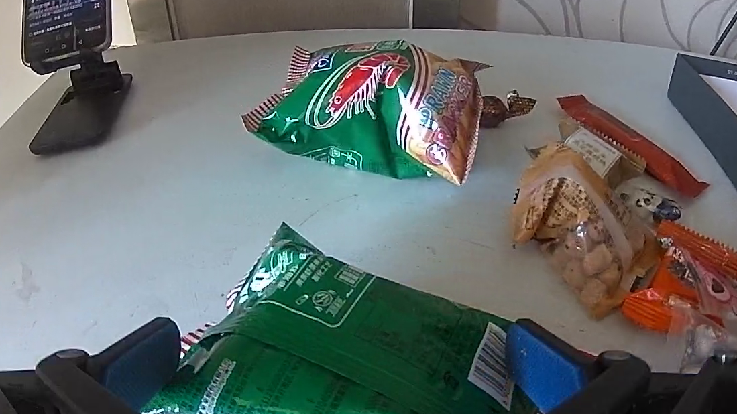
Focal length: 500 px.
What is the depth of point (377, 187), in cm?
27.9
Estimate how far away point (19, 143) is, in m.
0.342
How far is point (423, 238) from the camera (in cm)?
24.7
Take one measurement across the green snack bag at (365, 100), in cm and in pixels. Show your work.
Real size ≈ 7.1 cm
Edges: (352, 167), (377, 42)
Size in pixels = √((377 − 352)² + (167 − 42)²) = 127 px
